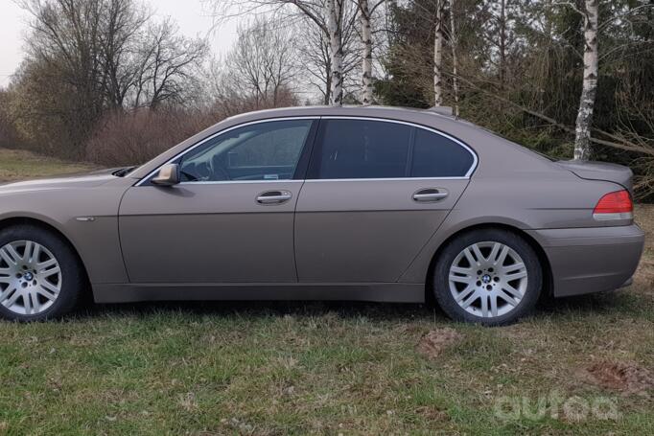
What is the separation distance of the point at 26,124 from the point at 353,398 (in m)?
36.9

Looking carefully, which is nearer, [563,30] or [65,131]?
[563,30]

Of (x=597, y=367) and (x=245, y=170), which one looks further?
(x=245, y=170)

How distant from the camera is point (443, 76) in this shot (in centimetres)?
1376

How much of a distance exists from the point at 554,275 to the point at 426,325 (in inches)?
35.6

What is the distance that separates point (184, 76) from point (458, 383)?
124 ft

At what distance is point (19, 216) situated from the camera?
3.88 metres

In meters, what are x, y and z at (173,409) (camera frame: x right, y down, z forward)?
(-0.76, 0.94, 2.79)

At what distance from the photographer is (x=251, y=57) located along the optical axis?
3216 cm

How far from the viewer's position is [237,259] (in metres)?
3.76

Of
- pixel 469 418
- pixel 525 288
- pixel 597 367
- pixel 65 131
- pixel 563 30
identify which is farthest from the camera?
pixel 65 131

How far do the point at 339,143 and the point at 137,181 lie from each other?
4.62 feet

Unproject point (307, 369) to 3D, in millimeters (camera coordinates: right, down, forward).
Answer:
(-111, 857, 3203)

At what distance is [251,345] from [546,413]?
1.73m

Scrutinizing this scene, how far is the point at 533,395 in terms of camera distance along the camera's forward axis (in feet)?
9.52

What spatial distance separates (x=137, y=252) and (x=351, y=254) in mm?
1437

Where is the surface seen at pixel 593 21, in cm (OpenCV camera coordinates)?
(422, -311, 897)

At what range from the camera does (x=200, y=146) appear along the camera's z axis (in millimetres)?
3910

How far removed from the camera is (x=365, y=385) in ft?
9.82

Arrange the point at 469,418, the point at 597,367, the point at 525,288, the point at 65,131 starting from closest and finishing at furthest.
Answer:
the point at 469,418 < the point at 597,367 < the point at 525,288 < the point at 65,131

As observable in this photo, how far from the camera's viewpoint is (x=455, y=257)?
12.3 feet

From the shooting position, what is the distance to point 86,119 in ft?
113

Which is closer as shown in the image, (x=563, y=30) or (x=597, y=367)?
(x=597, y=367)
